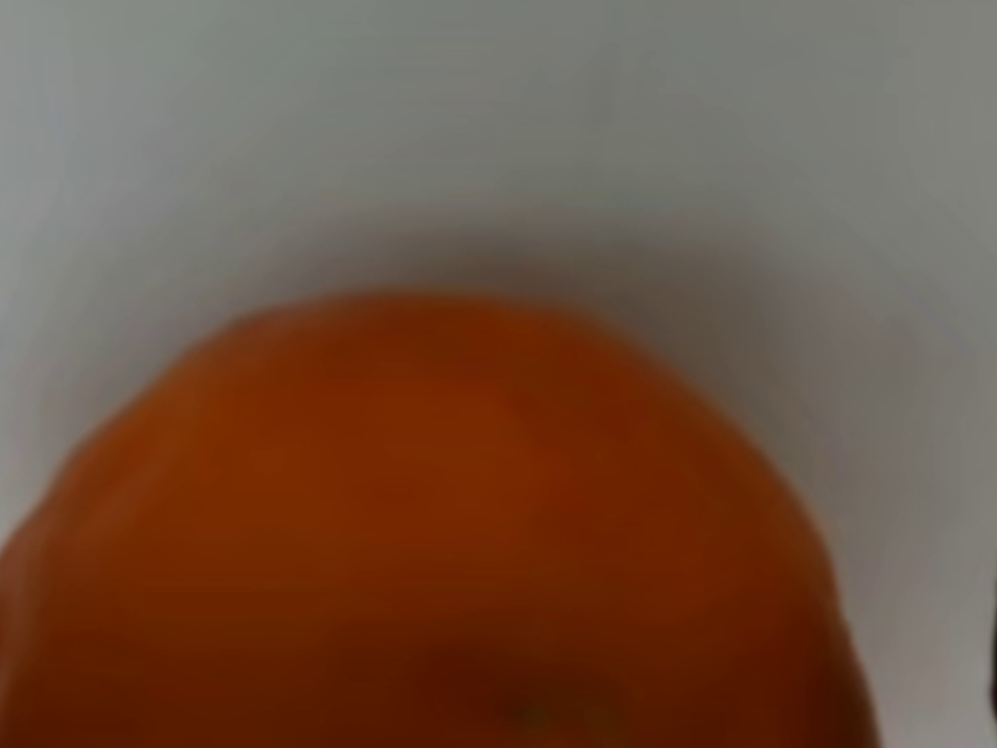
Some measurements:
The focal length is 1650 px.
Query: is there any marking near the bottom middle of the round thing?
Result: yes, there's a dark, blurry patch with a slightly greenish spot in it.
Query: Say how far the tool tip is from the orange seen at [404, 576]. Answer in a sentence.
Result: The orange seen at [404, 576] is 0.3 cm away.
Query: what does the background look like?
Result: a plain, blurry grey surface
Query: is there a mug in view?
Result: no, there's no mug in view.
